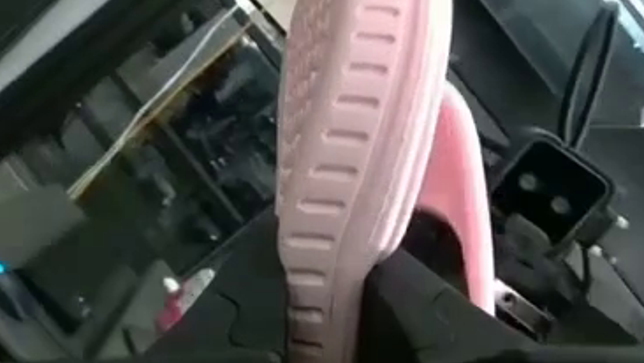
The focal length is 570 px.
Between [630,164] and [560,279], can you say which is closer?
[560,279]

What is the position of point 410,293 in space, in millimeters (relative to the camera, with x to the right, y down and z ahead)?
(11, 14, 77)

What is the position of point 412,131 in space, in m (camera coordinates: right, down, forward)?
(0.013, -0.007, 0.084)

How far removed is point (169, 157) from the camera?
11.796ft

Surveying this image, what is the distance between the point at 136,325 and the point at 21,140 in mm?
672

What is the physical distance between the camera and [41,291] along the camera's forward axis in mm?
993

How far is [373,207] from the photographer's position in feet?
0.276

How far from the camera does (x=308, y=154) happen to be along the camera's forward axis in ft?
0.277

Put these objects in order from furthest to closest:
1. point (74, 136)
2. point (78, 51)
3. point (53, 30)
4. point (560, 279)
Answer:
point (74, 136)
point (53, 30)
point (78, 51)
point (560, 279)

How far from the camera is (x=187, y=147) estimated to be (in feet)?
11.838

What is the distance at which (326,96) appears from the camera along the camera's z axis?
0.084 metres

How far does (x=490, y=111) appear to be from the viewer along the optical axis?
3652mm

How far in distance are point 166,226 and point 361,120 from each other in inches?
144.70

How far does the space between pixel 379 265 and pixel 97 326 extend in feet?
3.646

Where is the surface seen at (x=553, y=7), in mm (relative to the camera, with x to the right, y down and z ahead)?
(1120, -849, 2843)

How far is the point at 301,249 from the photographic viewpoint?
85 mm

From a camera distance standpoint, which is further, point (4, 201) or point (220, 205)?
point (220, 205)

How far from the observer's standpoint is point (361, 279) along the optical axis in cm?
8.5

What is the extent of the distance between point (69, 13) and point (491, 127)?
268.5 cm

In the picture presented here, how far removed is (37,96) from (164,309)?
84.0 cm

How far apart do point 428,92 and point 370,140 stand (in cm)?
1.1

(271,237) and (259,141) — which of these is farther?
(259,141)

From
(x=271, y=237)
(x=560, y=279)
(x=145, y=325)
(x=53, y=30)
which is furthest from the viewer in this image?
(x=53, y=30)
